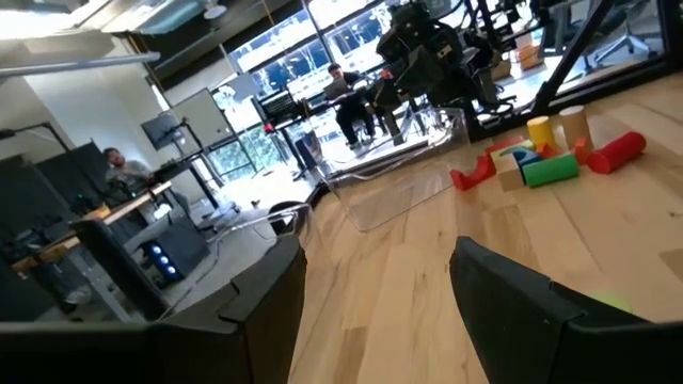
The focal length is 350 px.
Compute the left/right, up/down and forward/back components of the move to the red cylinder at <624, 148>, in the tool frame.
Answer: 31.0 cm right, then 2.8 cm down, then 29.2 cm forward
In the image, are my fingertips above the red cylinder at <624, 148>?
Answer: No
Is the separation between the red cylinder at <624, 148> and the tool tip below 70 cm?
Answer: Yes
